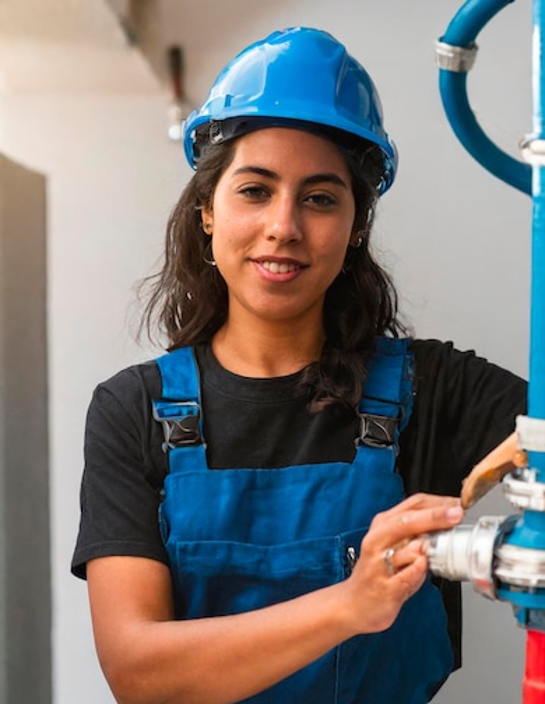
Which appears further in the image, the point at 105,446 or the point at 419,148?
the point at 419,148

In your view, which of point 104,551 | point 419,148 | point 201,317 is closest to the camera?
point 104,551

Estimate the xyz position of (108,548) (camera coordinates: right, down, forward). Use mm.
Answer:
(-191, 229, 1145)

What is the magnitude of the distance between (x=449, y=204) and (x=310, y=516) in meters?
0.91

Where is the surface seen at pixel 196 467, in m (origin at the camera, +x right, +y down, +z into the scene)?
(-0.09, 0.14, 1.20)

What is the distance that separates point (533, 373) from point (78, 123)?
144 cm

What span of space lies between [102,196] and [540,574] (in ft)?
4.75

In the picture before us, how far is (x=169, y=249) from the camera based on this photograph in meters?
1.45

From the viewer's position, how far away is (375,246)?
73.2 inches

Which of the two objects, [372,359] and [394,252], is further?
[394,252]

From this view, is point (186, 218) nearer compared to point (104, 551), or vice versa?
point (104, 551)

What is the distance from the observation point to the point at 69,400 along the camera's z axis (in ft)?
6.53

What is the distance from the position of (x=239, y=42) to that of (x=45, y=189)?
521 millimetres

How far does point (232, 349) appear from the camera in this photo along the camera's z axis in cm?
132

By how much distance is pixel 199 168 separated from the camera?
1.29 meters

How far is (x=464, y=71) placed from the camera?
3.48 ft

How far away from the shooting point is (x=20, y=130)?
1.94 meters

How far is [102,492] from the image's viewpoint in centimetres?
119

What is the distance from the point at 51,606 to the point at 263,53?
3.33ft

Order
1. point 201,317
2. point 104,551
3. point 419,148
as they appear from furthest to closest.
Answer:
point 419,148, point 201,317, point 104,551

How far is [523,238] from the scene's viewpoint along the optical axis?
1.90 m

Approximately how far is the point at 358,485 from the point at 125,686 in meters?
0.36

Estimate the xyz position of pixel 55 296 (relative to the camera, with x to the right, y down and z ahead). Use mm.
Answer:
(-437, -111, 1981)
